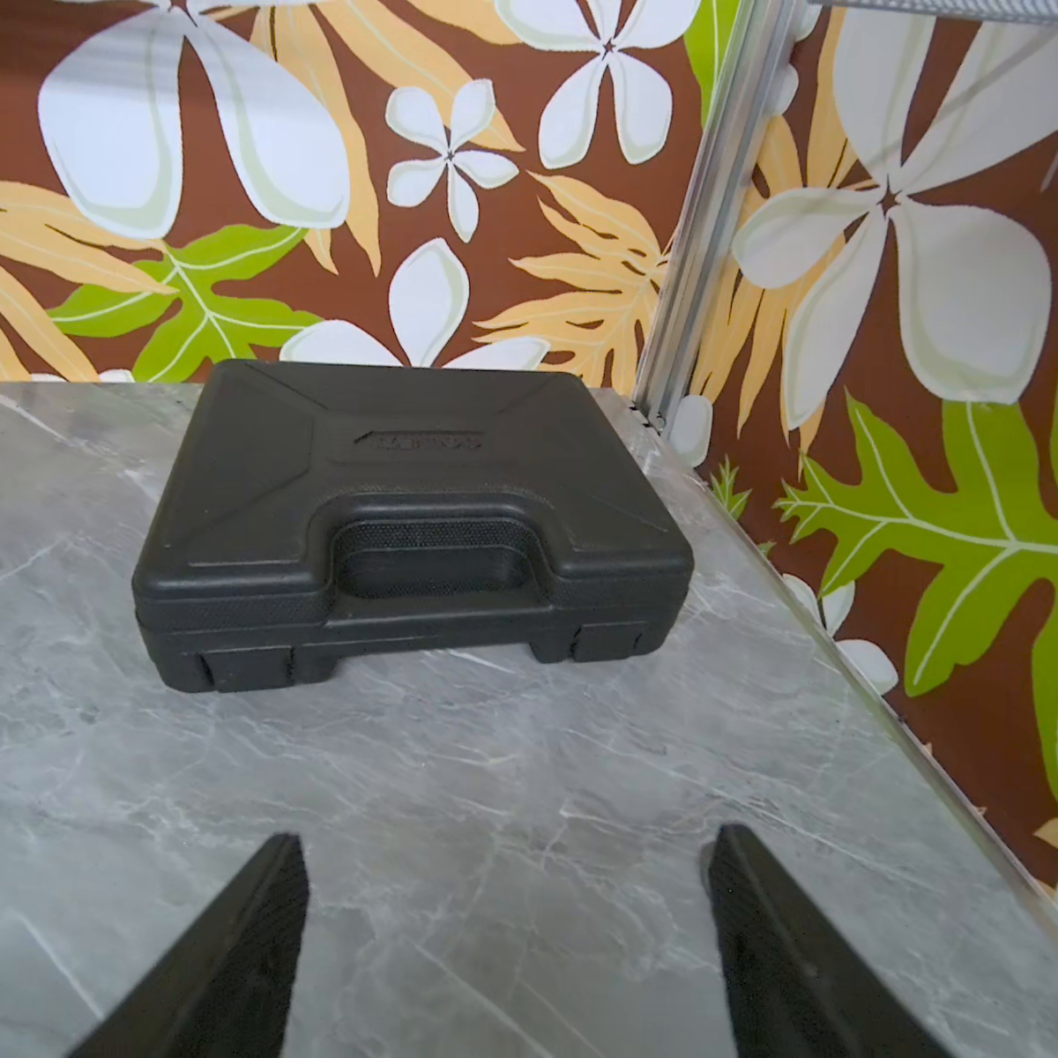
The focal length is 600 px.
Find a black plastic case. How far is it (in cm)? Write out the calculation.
Pixel: (389, 509)
Edge pixels: (149, 532), (652, 490)
Size in the image = sqrt((652 - 149)^2 + (532 - 490)^2) = 505 px
Physical size ≈ 22.2 cm
Distance from the camera = focal length * physical size / size in the image = 600 * 22.2 / 505 = 26.4 cm
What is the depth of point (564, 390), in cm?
37.3
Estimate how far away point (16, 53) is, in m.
0.350
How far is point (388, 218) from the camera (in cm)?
44.8
